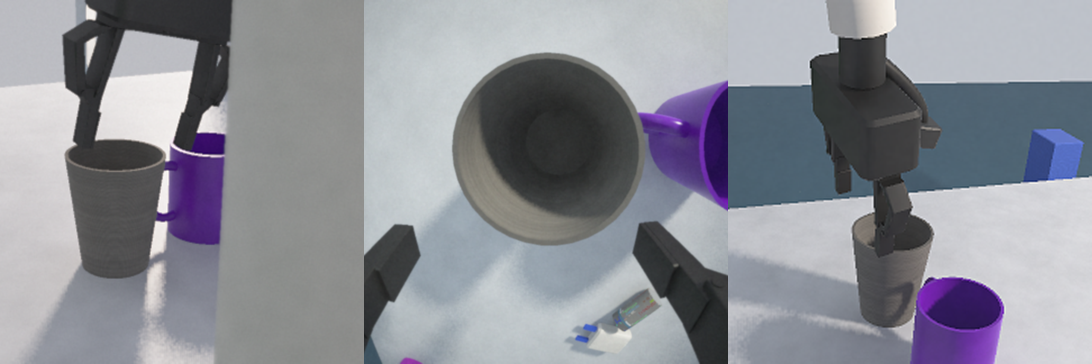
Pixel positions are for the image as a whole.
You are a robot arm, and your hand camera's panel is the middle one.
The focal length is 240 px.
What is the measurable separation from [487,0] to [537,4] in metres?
0.051

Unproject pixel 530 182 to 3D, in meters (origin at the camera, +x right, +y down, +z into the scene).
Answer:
(-0.011, 0.000, 0.180)

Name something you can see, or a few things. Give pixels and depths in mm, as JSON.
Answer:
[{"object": "mug", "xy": [726, 142], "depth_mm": 182}, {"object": "charger", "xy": [605, 338], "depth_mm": 233}, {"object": "cup", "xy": [548, 148], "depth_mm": 210}, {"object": "battery", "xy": [636, 309], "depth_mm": 214}]

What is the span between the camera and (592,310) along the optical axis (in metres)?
0.245

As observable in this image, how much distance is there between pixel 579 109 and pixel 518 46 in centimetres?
8.7

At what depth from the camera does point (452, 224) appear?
24.2 cm

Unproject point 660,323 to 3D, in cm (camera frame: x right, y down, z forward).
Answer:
(14.3, 17.3, 24.0)

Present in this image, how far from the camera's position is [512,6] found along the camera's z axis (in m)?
0.189

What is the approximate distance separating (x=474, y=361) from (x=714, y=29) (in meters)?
0.529

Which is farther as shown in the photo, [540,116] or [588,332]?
[588,332]

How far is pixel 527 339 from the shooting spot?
0.871 ft

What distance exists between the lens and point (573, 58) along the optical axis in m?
0.096

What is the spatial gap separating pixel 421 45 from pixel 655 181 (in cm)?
27.4

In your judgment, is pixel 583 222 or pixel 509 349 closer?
pixel 583 222

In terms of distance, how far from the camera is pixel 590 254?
0.231 meters

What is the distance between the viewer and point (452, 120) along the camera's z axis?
0.717ft

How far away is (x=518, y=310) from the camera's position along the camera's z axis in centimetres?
25.6
